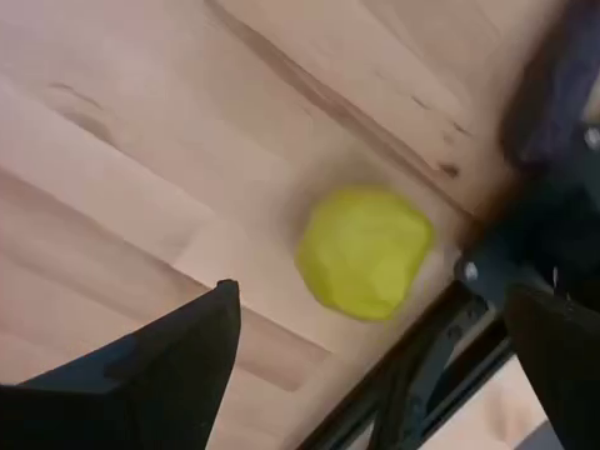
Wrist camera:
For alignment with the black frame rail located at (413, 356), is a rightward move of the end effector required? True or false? true
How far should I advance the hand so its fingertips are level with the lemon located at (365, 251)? about 91 millimeters
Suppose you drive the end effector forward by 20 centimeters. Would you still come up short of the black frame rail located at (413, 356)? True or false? false
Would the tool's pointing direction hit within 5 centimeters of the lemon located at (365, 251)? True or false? true
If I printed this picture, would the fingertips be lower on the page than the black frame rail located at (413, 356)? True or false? false
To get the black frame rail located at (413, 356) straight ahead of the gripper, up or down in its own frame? down
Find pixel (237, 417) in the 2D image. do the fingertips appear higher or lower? higher
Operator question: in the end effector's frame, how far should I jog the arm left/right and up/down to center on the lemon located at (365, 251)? right 2 millimeters, then down 27 millimeters
